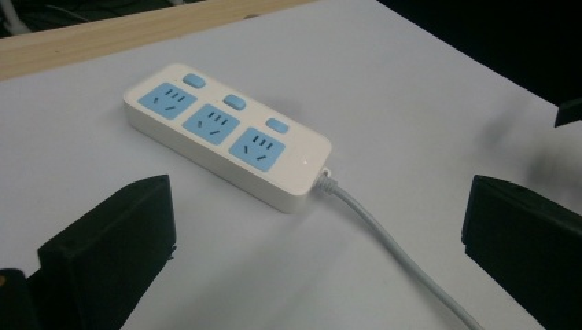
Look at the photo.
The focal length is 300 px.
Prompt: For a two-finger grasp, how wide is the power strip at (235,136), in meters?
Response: 0.071 meters or so.

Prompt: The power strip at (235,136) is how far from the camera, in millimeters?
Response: The depth is 235 millimeters.

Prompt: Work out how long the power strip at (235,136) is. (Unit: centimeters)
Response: About 16.5 centimeters.

